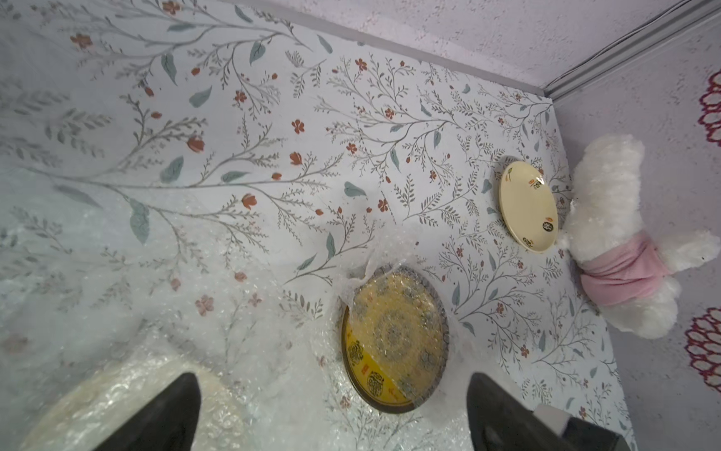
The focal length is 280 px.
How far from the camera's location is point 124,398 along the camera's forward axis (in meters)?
0.20

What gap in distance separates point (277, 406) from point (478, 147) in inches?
17.62

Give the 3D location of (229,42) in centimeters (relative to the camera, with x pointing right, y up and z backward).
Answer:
(-14.8, 19.2, -30.4)

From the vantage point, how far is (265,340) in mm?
264

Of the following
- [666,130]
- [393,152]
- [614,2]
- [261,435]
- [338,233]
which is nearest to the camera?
[261,435]

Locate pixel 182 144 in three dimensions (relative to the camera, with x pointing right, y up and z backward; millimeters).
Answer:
(-174, 74, -261)

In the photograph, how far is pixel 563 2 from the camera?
0.47 metres

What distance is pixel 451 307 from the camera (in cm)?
38.6

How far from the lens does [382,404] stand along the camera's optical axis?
0.30m

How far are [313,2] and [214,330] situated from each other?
39.0cm

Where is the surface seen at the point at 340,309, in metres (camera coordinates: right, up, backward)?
(-0.024, -0.087, -0.308)

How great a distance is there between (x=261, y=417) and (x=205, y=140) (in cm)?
25.6

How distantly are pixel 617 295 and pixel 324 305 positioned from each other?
50.5cm

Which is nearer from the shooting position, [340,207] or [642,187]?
[340,207]

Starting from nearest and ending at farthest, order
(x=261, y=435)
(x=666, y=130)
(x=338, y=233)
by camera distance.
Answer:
(x=261, y=435)
(x=338, y=233)
(x=666, y=130)

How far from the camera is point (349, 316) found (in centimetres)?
31.1

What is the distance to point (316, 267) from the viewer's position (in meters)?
0.30

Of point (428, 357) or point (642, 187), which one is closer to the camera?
point (428, 357)

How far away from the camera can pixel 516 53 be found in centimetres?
55.9

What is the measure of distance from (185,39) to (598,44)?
28.67 inches

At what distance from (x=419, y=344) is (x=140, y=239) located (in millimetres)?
314

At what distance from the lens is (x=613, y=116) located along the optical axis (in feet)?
2.05

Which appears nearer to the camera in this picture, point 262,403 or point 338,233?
point 262,403
